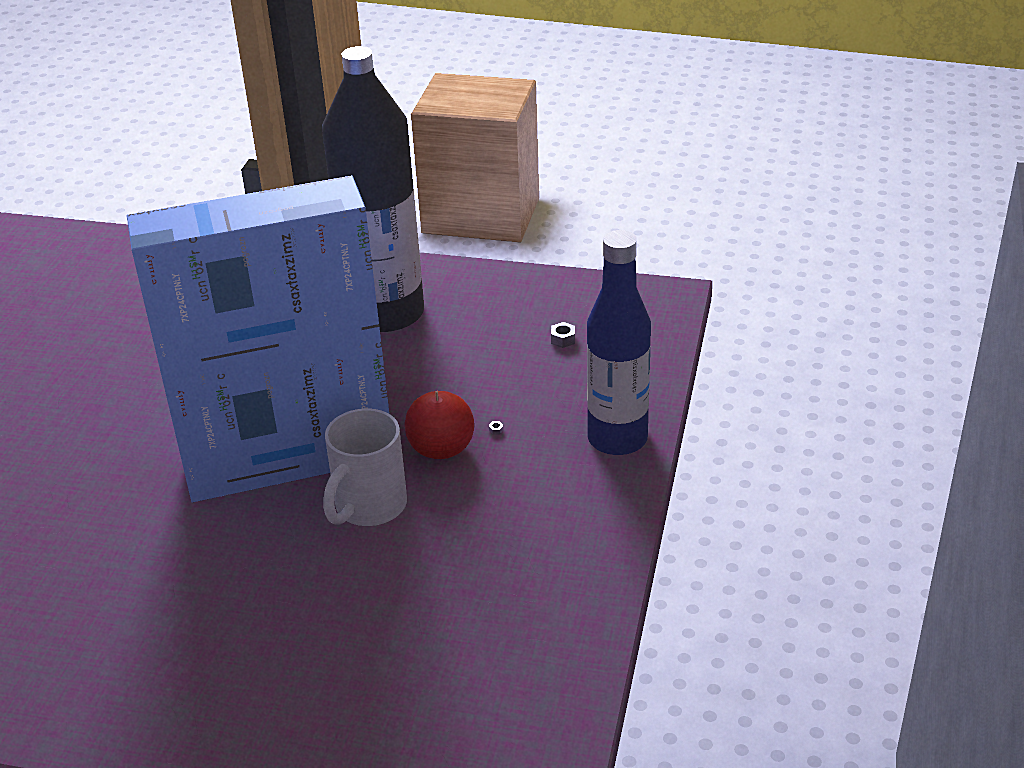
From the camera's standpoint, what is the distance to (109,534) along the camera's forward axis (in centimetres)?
135.1

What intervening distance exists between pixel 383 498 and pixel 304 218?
0.273m

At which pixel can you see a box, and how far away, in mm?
[261,328], 1284 mm

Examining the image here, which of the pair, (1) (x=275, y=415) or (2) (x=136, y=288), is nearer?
(1) (x=275, y=415)

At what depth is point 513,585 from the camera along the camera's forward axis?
1.280 meters

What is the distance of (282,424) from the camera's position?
4.445ft

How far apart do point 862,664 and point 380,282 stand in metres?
1.096

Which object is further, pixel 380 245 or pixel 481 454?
pixel 380 245

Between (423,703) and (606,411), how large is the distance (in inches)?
13.79

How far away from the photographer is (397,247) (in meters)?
1.529

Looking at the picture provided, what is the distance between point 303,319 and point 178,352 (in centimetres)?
11.3

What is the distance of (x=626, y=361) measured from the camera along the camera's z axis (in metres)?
1.342

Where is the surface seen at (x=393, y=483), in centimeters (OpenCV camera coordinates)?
(-10.9, 9.2, 133.0)

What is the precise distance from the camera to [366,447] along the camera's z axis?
1373mm

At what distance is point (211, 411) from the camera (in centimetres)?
132.3

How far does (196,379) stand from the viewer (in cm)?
129.7

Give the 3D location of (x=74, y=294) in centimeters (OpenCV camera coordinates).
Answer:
(-50.7, -10.4, 166.8)

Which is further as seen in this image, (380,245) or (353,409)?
(380,245)
